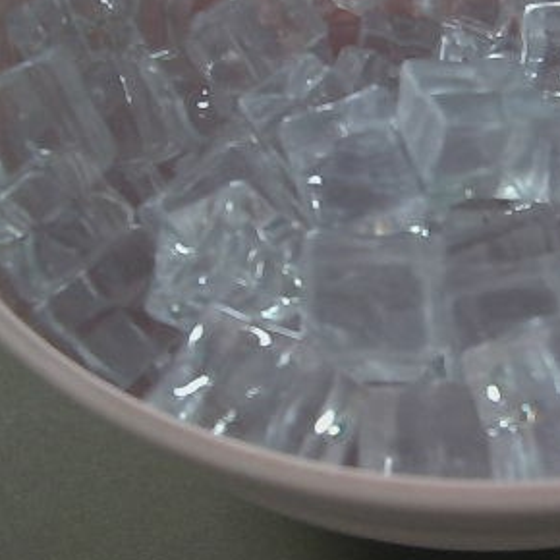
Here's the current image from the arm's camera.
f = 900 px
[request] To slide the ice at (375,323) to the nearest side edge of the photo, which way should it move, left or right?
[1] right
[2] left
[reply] [1] right
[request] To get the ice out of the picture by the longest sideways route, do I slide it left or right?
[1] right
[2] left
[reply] [2] left
